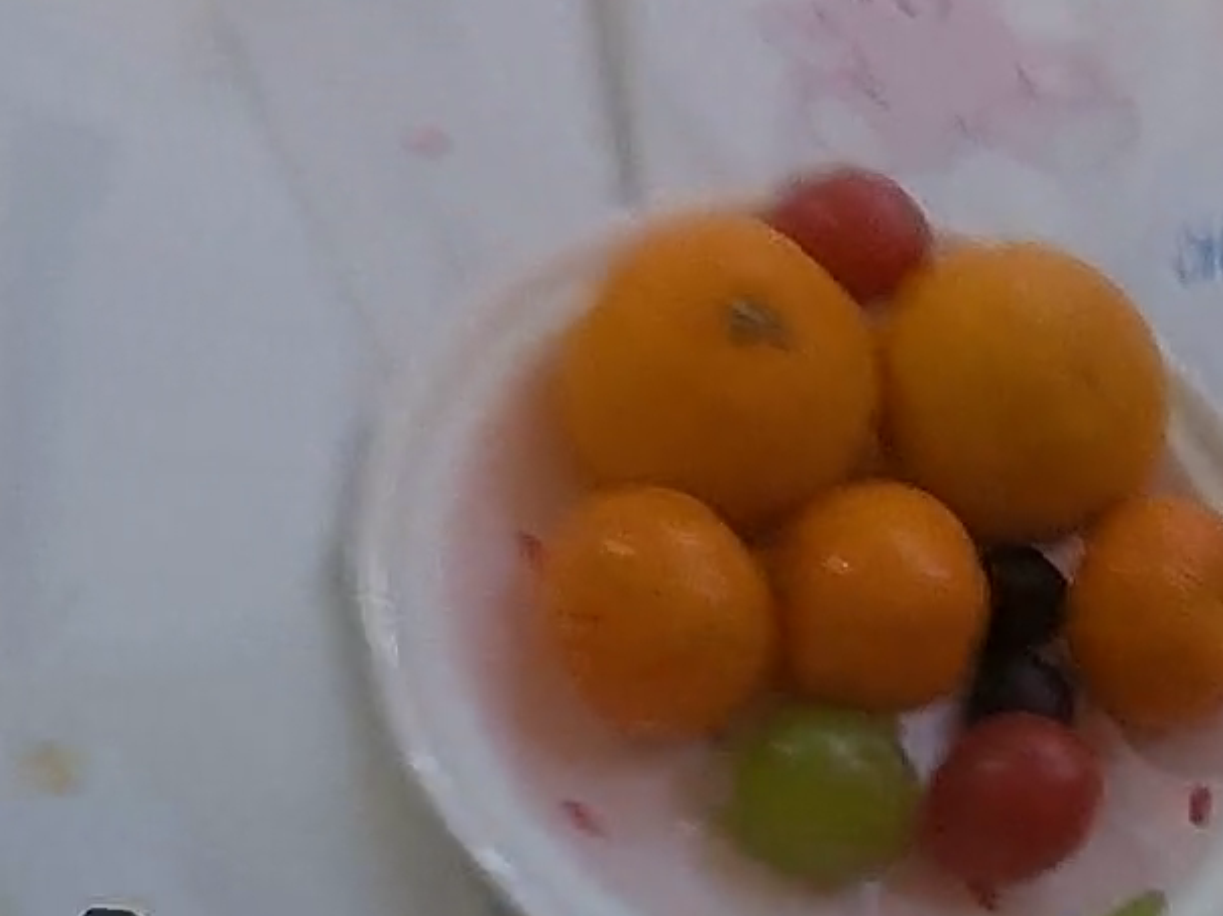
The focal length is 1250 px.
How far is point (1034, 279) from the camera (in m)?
0.229
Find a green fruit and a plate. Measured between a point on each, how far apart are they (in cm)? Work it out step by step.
Green fruit: pixel (820, 797), depth ≈ 20.6 cm
Plate: pixel (436, 727), depth ≈ 20.3 cm
Gap in the image plane ≈ 6.5 cm
Depth gap = 20.6 − 20.3 = 0.3 cm
Total distance = √(gap in the image plane² + depth gap²) = √(6.5² + 0.3²) = 6.5 cm
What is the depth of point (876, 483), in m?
0.239
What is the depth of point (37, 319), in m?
0.234
